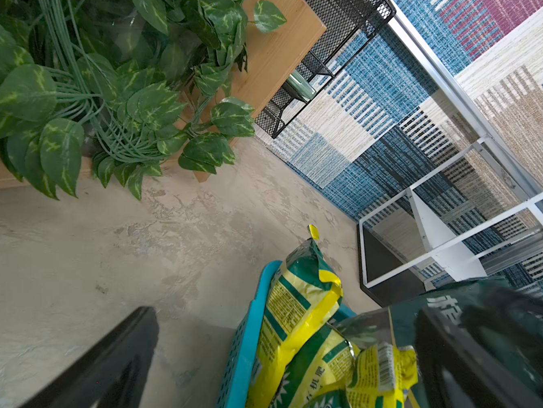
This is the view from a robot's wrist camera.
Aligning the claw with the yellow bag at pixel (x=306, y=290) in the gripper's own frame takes 1.6 cm right and 12.9 cm down.
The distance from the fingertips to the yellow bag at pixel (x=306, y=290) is 17.8 cm.
